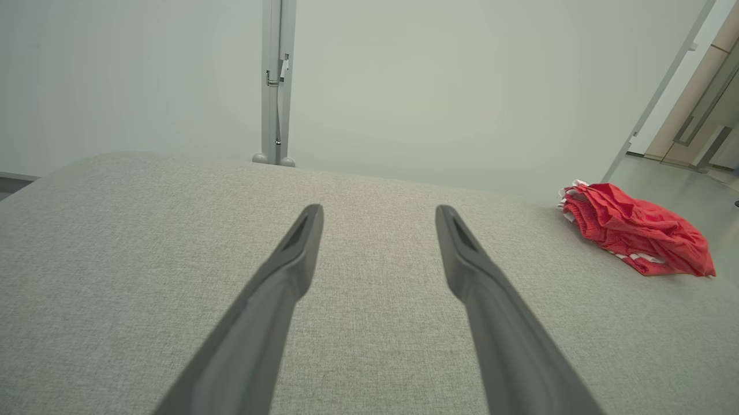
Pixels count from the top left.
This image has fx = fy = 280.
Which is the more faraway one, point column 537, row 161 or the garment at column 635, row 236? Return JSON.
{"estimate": "point column 537, row 161"}
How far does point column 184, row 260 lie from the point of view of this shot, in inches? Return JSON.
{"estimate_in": 9.6}
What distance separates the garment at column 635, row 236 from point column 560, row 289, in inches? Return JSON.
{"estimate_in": 6.8}
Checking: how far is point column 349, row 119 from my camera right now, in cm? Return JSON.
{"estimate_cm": 70.0}
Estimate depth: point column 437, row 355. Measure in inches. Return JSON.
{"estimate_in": 8.5}
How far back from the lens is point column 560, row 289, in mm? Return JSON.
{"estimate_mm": 299}
